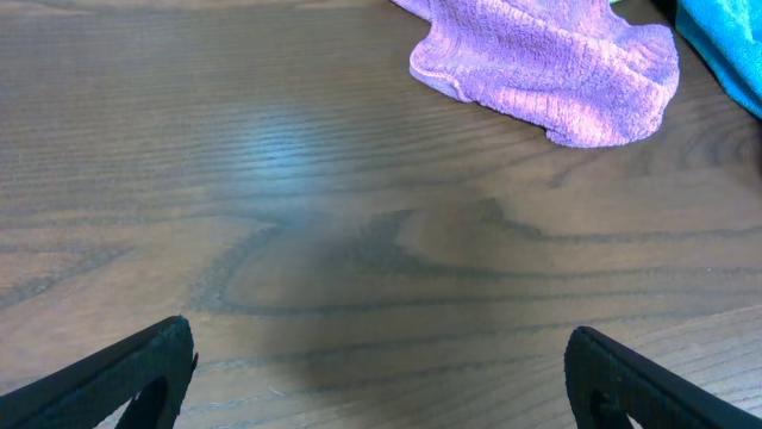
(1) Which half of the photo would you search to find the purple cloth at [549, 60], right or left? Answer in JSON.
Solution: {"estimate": "right"}
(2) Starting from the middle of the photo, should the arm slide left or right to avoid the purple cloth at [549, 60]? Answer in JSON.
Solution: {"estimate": "left"}
